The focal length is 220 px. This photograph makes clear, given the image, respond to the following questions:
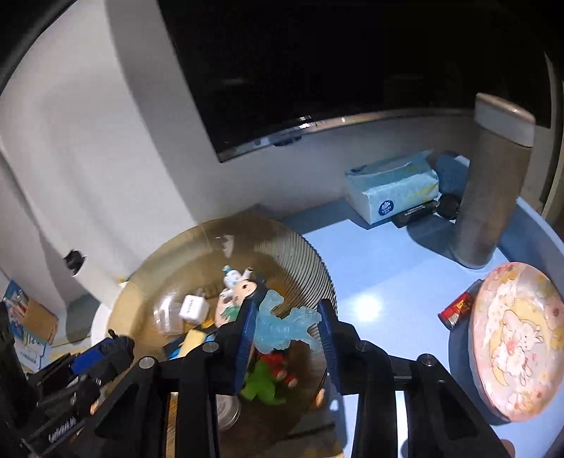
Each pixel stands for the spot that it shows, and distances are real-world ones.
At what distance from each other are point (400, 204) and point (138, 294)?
1.255 ft

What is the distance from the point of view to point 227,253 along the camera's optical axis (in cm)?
28.8

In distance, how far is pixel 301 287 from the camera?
0.239m

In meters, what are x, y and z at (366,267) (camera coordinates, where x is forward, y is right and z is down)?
(0.254, 0.101, 0.023)

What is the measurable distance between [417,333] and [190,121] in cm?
35.6

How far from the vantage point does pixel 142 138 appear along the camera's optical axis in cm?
21.4

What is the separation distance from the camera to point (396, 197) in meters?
0.263

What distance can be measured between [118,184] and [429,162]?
1.543 feet

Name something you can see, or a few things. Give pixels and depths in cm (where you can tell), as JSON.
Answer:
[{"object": "tissue pack", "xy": [392, 189], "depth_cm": 25.9}, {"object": "translucent blue figurine", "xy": [282, 325], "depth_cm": 13.0}, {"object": "grey tumbler", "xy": [490, 184]}, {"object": "pink patterned plate", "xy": [515, 351]}, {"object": "blue table", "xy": [374, 277], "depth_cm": 24.1}, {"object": "red packet", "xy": [456, 310], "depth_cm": 17.1}]

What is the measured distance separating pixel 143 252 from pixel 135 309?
0.134 metres

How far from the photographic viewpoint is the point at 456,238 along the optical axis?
0.212 m

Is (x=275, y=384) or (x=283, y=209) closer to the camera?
(x=275, y=384)

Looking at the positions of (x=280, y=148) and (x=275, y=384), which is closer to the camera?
(x=275, y=384)

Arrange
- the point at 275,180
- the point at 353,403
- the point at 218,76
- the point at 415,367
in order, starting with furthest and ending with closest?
the point at 275,180
the point at 353,403
the point at 218,76
the point at 415,367

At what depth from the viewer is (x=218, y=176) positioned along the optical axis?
0.283 meters

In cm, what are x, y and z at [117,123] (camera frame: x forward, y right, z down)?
(18.6, -21.9, -16.5)

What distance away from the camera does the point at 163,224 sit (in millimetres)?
310

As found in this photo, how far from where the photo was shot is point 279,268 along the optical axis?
0.276 meters
